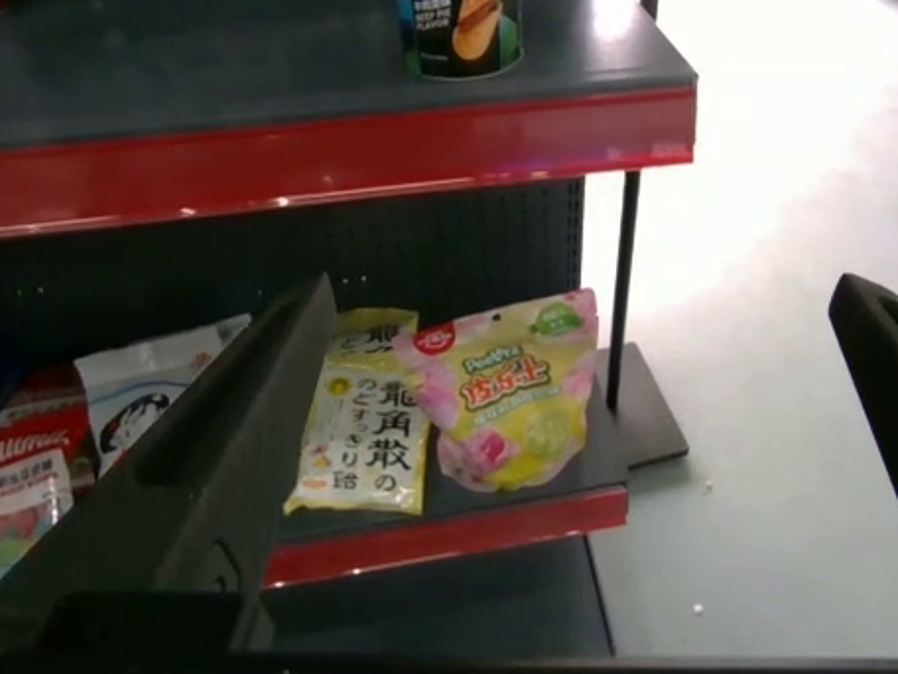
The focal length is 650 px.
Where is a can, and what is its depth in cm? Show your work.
Pixel: (459, 4)
Edge pixels: (400, 21), (520, 21)
Size in pixels = 520 - 400 = 120 px
Physical size: about 6.1 cm
Depth = focal length * physical size / size in pixels = 650 * 6.1 / 120 = 33.0 cm
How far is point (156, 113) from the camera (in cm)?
31.5
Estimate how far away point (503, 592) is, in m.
0.966
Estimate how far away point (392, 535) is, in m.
0.622
